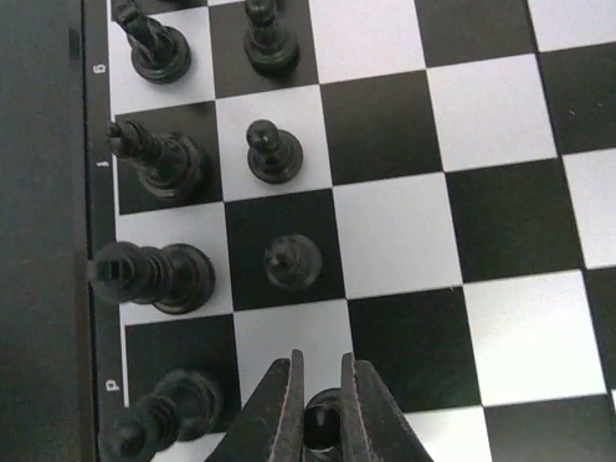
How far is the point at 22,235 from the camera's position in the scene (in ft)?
0.54

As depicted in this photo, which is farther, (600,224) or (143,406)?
(600,224)

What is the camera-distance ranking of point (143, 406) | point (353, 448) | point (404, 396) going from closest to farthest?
point (353, 448) → point (143, 406) → point (404, 396)

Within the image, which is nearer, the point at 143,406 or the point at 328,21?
the point at 143,406

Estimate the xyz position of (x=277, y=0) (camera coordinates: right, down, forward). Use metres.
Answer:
(-0.009, -0.071, 0.148)

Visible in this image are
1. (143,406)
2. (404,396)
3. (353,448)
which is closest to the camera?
(353,448)

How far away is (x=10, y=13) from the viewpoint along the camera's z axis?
0.580ft

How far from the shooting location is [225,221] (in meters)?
0.14

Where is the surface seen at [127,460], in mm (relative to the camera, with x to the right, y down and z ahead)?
(-35, 45, 96)

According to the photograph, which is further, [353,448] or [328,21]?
[328,21]

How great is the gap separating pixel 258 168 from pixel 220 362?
2.13 inches

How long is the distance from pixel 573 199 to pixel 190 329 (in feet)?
0.36

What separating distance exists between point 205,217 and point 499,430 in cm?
9.7

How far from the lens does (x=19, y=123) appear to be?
0.557 ft

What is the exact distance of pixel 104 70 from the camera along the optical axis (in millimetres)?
151

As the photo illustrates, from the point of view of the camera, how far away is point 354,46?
0.14 m

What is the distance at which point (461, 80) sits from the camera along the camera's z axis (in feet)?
0.45

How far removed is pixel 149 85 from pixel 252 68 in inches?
1.27

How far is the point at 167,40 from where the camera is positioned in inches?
5.47

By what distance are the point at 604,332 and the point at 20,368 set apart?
17.3cm

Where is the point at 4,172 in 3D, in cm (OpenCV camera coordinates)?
(-10.4, -2.0, 16.8)

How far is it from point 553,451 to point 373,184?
0.272ft

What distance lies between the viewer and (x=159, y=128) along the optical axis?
0.480 feet
